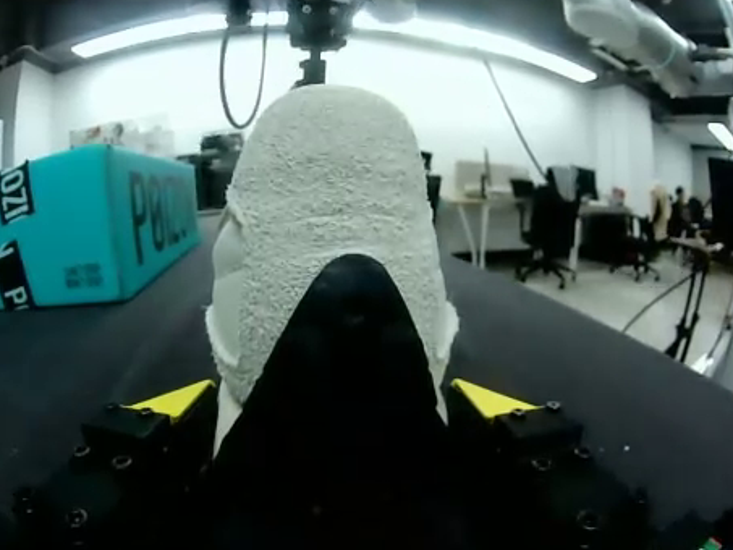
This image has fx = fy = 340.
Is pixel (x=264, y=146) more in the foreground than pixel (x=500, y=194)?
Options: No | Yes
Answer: Yes
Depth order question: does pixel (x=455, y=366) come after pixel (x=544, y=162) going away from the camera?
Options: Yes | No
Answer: No
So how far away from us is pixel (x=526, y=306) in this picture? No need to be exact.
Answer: 0.3 m
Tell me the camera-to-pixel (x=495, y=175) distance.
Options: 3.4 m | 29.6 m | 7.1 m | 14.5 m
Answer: 3.4 m
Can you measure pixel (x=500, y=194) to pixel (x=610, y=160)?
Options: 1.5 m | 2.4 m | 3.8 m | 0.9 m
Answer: 2.4 m
